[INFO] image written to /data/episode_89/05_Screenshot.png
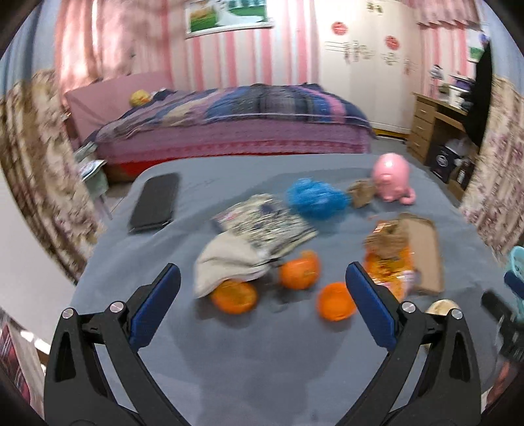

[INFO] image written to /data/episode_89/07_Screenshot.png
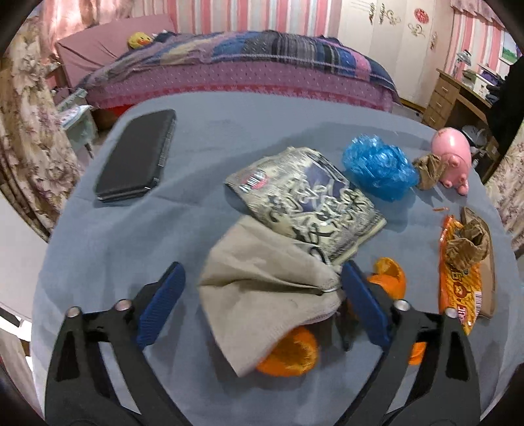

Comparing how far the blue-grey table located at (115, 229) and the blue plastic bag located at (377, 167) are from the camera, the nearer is the blue-grey table.
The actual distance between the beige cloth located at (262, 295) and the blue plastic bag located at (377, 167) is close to 14.9 centimeters.
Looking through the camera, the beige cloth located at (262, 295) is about 10.3 centimeters away.
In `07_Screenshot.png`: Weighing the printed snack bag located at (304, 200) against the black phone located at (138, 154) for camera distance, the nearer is the printed snack bag.
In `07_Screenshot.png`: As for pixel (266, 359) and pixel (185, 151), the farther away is pixel (185, 151).
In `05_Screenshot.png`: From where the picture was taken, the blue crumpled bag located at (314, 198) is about 28.0 centimeters away.
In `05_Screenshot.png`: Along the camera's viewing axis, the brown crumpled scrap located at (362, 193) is 30.1 centimeters out.
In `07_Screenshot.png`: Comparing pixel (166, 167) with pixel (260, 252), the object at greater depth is pixel (166, 167).
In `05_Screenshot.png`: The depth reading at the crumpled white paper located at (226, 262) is 21.4 centimeters.
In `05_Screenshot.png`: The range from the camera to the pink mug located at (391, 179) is 29.6 centimeters.
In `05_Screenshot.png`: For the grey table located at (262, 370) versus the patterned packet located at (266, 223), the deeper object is the patterned packet.
